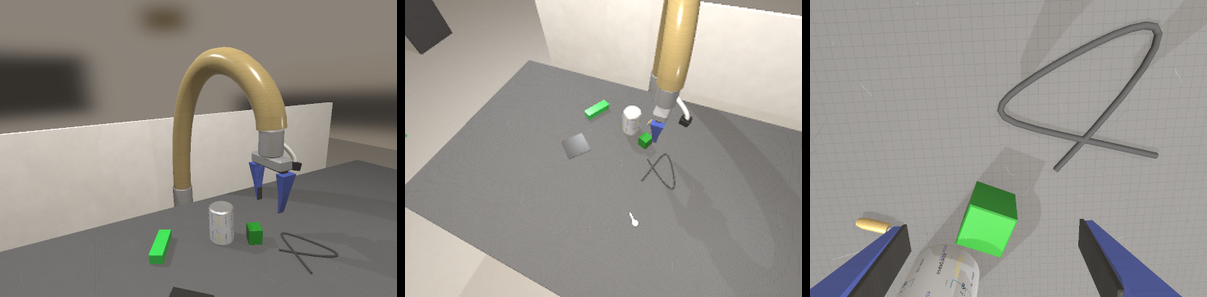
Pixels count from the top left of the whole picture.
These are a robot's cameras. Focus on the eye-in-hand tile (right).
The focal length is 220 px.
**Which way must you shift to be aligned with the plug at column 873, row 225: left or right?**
Hmm, left.

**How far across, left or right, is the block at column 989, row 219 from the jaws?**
Maybe 0.3 in to the left.

